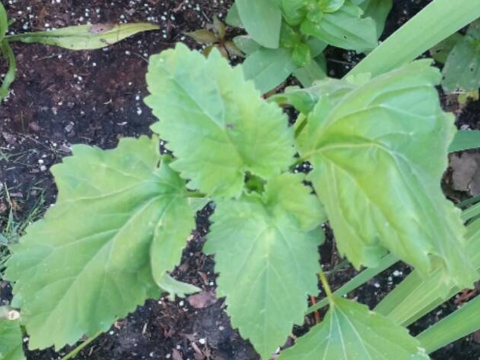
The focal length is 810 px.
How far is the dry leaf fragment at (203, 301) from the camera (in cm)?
67.2
